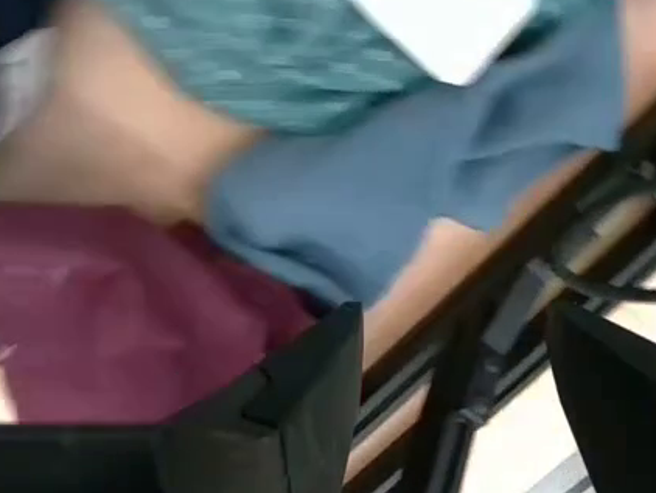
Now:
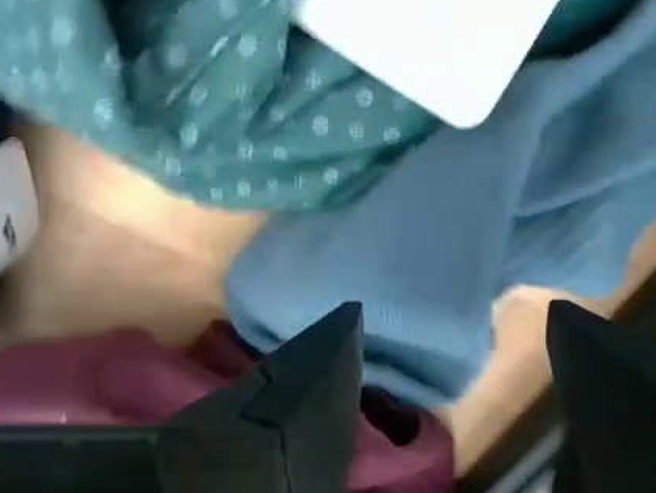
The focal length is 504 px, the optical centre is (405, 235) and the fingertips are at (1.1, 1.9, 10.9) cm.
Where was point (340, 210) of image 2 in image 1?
[331, 136]
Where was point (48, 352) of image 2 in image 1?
[49, 215]
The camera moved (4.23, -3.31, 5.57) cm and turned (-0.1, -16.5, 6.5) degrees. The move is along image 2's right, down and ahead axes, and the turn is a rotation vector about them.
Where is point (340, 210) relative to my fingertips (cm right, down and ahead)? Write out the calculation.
In image 1: (331, 136)
Lens distortion: small
Corrected for the turn = (331, 136) rotated by (0.1, 16.5, -6.5) degrees = (466, 136)
Parallax in x = 466 - 340 = 126 px
Pixels from centre = 466 - 405 = 61 px
Depth = (focal length * move right - pixels from centre * move ahead) / parallax = (504 * 4.23 - 61 * 5.57) / 126 = (2131.92 - 339.77) / 126 = 1792.15 / 126 = 14.2 cm
Right of the camera = (x - centre x) * depth / focal length = (340 - 405) * 14.2 / 504 = -1.8 cm
Down from the camera = (y - centre y) * depth / focal length = (210 - 235) * 14.2 / 504 = -0.7 cm
From the fingertips = (right, down, depth) - fingertips = (-1.8, -0.7, 14.2) - (1.1, 1.9, 10.9) = (-2.9, -2.6, 3.3) cm
Between the fingers? no
